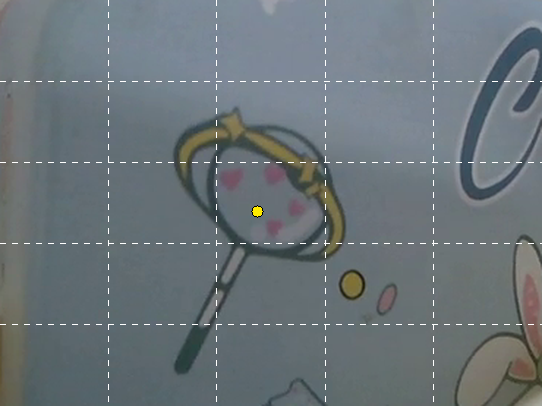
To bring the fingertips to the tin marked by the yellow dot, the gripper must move 0 cm left, 3 cm up and 1 cm back.
